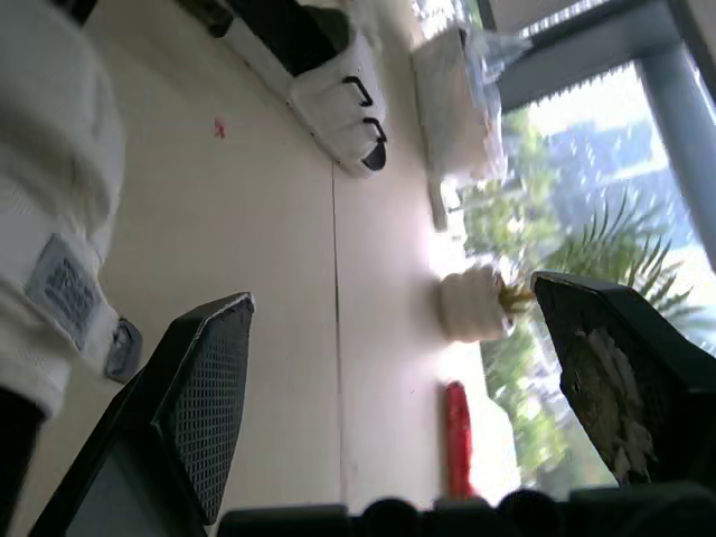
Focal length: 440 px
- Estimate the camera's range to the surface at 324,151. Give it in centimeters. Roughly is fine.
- About 35 cm
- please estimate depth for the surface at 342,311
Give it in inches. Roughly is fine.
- About 13 in
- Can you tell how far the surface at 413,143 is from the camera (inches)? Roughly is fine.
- About 23 in
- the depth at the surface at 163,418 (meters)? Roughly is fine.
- About 0.06 m
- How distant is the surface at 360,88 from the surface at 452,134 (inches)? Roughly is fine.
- About 13 in
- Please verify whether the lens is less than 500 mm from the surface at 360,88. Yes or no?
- Yes
